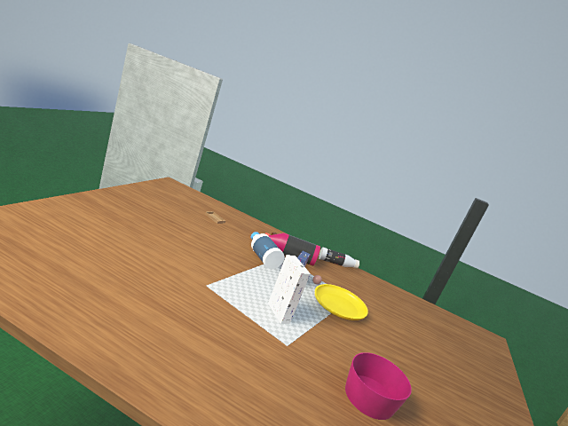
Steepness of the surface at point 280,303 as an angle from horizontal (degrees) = 90
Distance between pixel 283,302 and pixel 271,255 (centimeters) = 23.9
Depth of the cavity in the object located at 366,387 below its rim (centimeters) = 5.4
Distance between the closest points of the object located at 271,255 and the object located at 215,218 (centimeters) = 15.0
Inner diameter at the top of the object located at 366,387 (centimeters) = 12.2
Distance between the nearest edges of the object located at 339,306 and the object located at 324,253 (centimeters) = 18.7
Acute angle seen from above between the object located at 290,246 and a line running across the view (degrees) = 7
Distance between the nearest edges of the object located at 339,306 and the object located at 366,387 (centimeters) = 19.2
